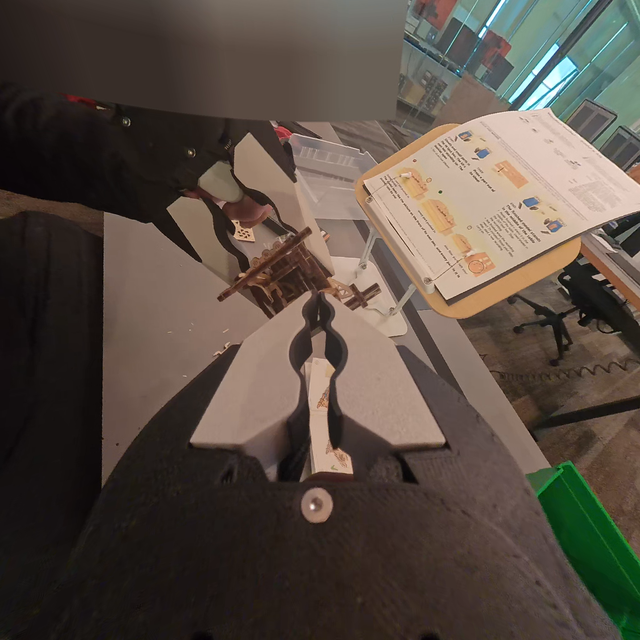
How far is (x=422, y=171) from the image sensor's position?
497 millimetres

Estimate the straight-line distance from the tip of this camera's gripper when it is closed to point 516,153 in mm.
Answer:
534

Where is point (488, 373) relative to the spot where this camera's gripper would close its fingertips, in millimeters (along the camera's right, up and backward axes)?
(416, -147, -511)

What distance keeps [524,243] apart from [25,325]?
0.68m

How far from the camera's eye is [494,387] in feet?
2.11

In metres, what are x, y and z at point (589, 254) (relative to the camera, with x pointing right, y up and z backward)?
(1.269, 0.310, -1.265)

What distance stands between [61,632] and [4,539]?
1.177 feet

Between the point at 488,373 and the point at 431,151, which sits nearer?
the point at 431,151

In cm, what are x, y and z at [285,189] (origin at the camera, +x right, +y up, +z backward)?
(-2.2, 8.4, -17.2)

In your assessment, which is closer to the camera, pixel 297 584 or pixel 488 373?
pixel 297 584

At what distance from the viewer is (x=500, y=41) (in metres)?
4.08

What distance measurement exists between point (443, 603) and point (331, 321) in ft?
0.27

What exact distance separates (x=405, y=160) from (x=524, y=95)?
60.05 inches

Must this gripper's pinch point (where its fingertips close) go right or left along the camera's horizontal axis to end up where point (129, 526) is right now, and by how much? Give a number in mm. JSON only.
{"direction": "left", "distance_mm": 36}

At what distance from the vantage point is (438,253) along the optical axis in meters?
0.45

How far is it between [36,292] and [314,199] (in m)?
0.54

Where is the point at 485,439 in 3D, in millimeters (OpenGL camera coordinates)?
(40, -29, -65)

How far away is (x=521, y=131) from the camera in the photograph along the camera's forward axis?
1.610 ft

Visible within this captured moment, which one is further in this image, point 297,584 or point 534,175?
point 534,175

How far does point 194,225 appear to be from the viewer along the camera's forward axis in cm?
17.8

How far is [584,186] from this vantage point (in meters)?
0.44

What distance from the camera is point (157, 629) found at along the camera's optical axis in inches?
1.44

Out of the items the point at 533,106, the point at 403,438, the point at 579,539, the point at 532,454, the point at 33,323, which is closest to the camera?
the point at 403,438

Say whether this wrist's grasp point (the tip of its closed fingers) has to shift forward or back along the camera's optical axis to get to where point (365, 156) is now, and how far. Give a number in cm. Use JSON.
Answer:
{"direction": "forward", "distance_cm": 69.9}

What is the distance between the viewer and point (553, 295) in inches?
122.59

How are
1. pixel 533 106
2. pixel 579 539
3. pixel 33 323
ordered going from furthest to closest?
pixel 533 106 → pixel 579 539 → pixel 33 323

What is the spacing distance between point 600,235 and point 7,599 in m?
2.45
